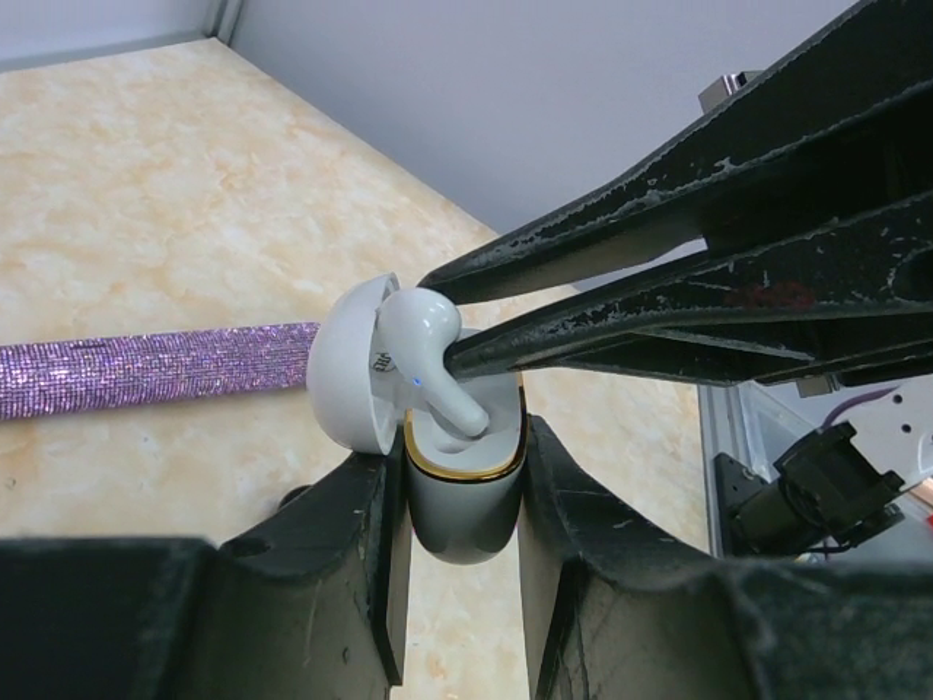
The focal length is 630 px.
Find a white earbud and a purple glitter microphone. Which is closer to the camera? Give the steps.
White earbud: pixel (416, 314), depth ≈ 11.2 cm
Purple glitter microphone: pixel (107, 372), depth ≈ 32.2 cm
Comparison: 11.2 < 32.2
Closer: white earbud
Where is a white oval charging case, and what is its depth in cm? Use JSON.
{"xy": [464, 487], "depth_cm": 10.7}
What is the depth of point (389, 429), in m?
0.116
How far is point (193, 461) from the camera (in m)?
0.352
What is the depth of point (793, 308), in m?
0.095
